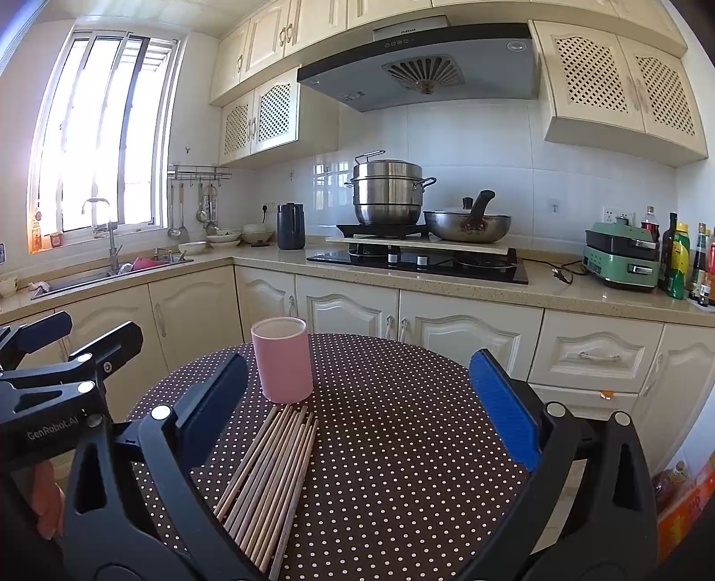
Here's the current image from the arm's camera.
The actual distance between the surface at (582, 287) and the surface at (358, 414) is close to 27.8 inches.
Measured from the camera, the surface at (290, 196) is 67.4 inches away.
The depth at the surface at (462, 481) is 8.6 inches.
The depth at the surface at (358, 414) is 13.7 inches.
When the surface at (240, 135) and the surface at (582, 287) are compared by distance to the camera, the closer is the surface at (582, 287).
Seen from the camera, the surface at (390, 359) lies at a depth of 19.6 inches.
